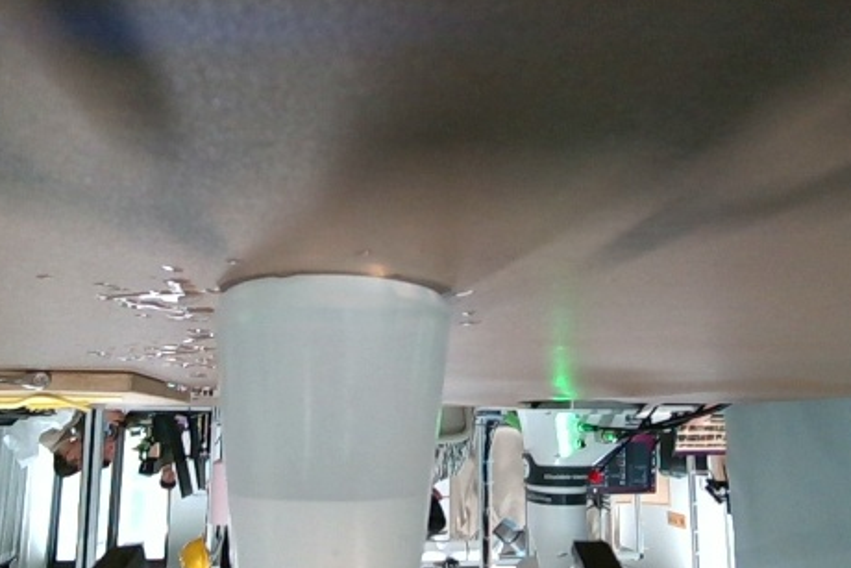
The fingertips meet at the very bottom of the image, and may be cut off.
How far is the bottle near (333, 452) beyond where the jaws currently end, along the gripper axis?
2.5 centimeters
